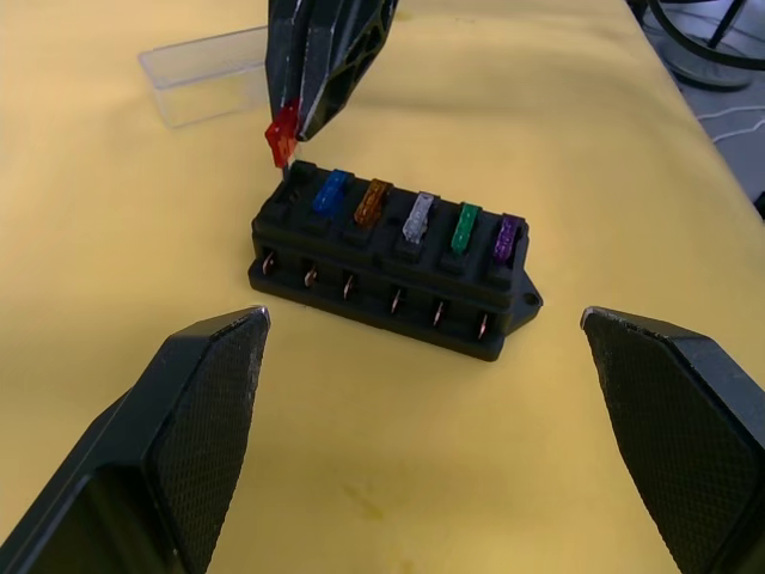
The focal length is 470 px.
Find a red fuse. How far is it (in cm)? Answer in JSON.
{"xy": [282, 132], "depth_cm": 13.5}
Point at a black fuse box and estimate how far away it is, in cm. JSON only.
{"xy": [463, 301], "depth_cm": 15.3}
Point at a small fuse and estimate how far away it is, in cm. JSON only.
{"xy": [415, 226], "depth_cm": 15.4}
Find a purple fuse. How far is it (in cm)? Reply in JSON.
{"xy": [510, 224], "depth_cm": 15.8}
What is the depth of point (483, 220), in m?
0.163
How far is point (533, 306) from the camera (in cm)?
17.0
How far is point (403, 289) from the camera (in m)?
0.160
